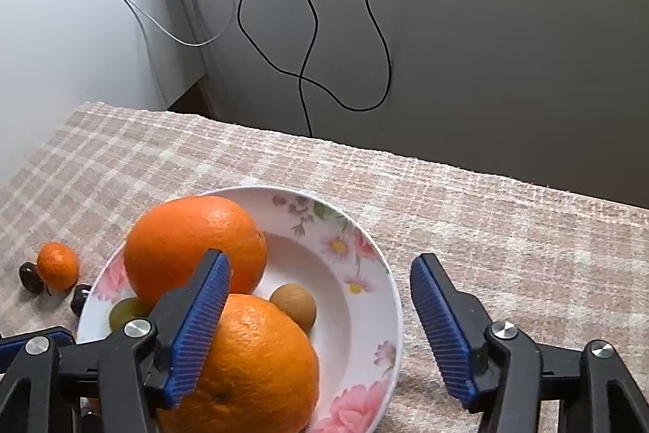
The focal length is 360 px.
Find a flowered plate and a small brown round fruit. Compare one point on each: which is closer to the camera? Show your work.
Flowered plate: at (319, 249), depth ~ 19.3 cm
Small brown round fruit: at (290, 297), depth ~ 16.9 cm
Compare the depths: 16.9 < 19.3
Closer to the camera: small brown round fruit
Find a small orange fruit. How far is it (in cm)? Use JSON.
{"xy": [254, 395], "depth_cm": 10.7}
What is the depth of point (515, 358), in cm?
6.3
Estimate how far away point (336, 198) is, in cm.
24.5
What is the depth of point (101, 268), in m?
0.233
